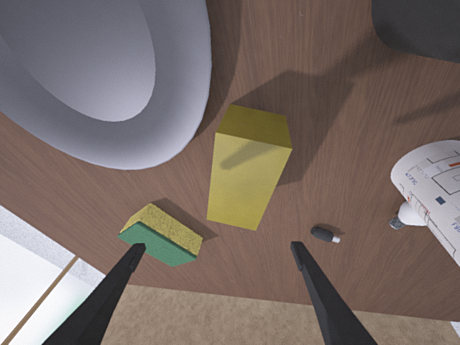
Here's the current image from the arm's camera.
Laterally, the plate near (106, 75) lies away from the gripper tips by 0.102 m left.
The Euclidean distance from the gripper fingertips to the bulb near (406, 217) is 0.205 m.
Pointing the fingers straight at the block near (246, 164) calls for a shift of 0.020 m right and 0.040 m up.
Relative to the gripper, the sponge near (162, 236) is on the left.
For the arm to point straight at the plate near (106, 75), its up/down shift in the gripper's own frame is 0.100 m up.
